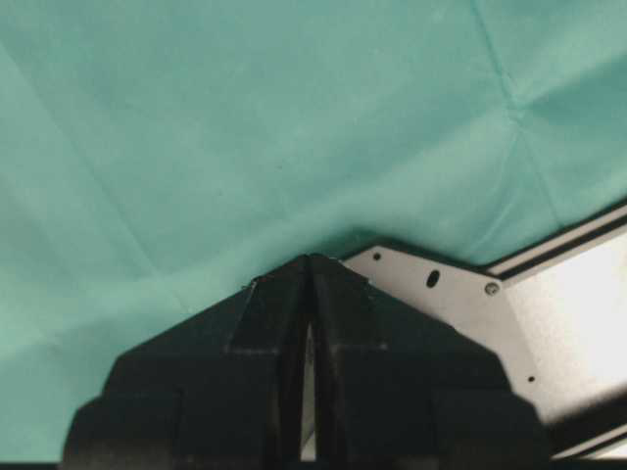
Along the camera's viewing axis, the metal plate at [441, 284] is 6 inches out.
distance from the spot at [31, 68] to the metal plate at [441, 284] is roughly 4 inches
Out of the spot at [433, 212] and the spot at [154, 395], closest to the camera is the spot at [154, 395].
